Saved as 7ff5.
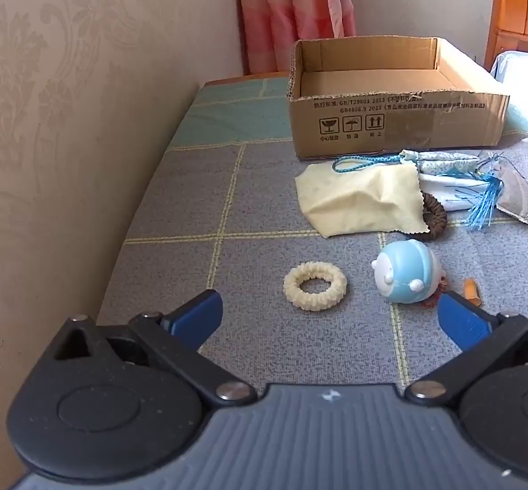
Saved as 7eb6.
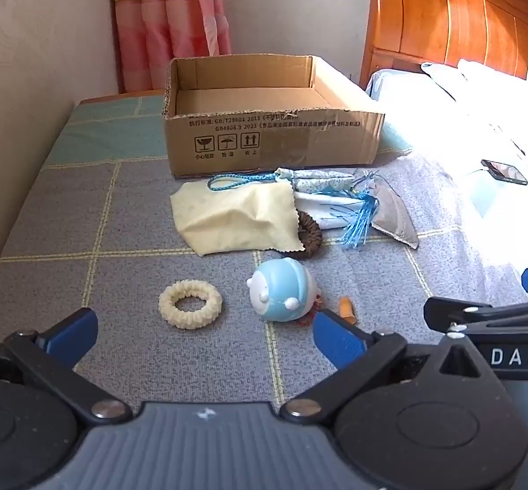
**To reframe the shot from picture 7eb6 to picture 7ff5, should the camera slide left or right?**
Left

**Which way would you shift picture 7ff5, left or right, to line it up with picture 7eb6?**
Left

